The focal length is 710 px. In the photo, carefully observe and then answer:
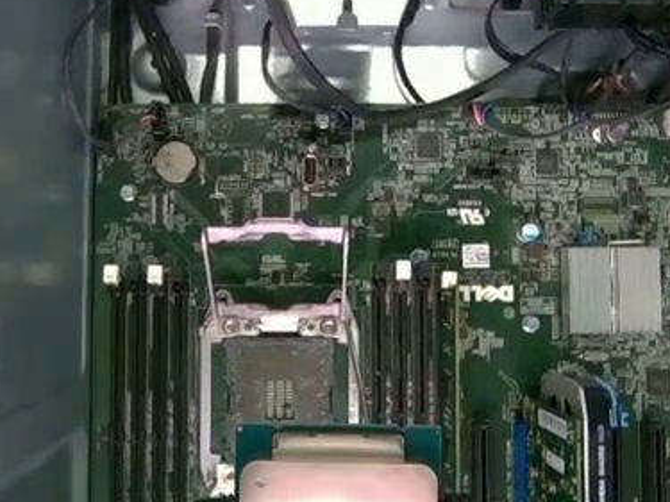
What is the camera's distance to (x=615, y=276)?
34.1cm

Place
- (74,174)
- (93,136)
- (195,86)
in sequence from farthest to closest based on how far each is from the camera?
(195,86)
(93,136)
(74,174)

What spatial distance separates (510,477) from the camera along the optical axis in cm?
34.2

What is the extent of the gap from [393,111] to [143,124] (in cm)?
12.0

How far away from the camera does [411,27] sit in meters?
0.36

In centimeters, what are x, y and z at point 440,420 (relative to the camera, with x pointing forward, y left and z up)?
(33.7, -4.9, -7.9)

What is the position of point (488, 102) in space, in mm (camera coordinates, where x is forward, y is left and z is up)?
(357, -76, 74)

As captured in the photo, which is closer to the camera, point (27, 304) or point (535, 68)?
point (27, 304)

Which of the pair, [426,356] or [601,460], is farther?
[426,356]

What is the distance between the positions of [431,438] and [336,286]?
186mm

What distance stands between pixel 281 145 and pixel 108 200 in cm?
8.9

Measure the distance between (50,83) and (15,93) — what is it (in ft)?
0.13

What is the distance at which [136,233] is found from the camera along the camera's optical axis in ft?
1.11

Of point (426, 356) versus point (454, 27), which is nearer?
point (426, 356)

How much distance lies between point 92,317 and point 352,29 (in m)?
0.18

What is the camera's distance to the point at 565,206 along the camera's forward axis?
350 millimetres

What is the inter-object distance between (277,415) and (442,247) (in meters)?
0.11

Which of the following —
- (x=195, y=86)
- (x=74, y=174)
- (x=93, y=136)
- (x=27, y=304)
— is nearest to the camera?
(x=27, y=304)

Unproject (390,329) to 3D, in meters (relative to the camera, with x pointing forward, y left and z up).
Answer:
(0.338, -0.026, -0.037)

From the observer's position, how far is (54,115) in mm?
290

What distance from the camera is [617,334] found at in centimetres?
34.7

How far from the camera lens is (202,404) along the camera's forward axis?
336mm

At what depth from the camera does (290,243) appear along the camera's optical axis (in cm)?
34.3
